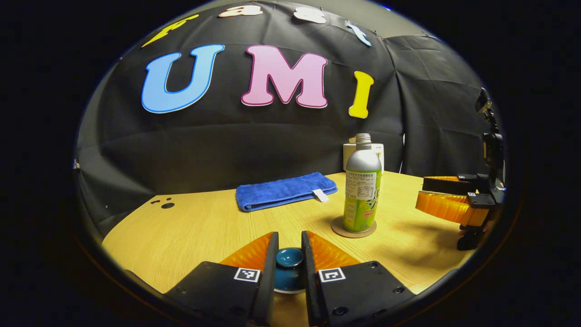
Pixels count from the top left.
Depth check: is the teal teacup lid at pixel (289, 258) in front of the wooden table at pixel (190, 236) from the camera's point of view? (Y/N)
Y.
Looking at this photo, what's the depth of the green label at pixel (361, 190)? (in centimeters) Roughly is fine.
~21 centimeters.
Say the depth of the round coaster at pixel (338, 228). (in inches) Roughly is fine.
~10 inches.
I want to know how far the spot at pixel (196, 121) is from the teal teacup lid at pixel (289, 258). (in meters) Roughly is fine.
~0.51 meters.
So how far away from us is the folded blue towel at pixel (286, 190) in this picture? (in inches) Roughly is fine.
~18 inches.
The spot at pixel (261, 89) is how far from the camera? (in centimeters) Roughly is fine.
~44 centimeters.
